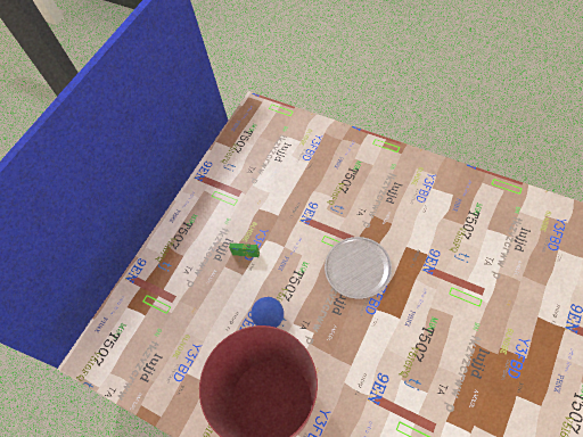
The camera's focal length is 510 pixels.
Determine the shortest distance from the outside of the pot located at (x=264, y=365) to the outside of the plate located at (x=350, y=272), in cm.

19.0

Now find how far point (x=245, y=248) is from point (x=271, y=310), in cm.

17.9

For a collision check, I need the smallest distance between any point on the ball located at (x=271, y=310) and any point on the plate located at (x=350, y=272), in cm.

12.4

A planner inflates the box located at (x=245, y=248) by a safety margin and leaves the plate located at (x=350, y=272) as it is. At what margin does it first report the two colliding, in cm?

16.3

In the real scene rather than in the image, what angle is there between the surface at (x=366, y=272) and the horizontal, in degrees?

0

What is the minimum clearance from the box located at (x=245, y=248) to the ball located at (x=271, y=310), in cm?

12.0

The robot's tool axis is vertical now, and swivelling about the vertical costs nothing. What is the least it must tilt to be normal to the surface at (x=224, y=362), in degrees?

84

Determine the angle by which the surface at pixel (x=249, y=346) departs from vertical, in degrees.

6

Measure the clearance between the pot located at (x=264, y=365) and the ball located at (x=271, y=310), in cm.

5.2

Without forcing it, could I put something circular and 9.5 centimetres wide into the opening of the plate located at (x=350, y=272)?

yes

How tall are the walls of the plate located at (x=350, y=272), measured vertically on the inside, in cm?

0.9

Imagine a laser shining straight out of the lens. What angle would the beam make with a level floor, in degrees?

61

